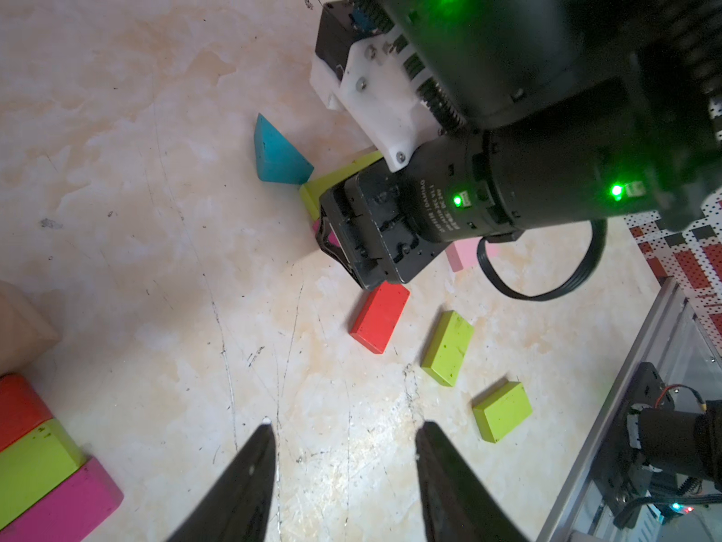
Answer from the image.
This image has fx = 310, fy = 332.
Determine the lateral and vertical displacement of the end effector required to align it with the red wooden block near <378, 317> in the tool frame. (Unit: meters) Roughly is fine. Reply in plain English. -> To center the red wooden block near <378, 317> on the tool axis, the gripper moves 0.03 metres right and 0.06 metres down.
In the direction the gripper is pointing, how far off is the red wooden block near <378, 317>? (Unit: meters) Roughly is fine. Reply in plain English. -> Ignoring sideways offset, the red wooden block near <378, 317> is ahead of the fingertips along the tool axis by 0.15 metres.
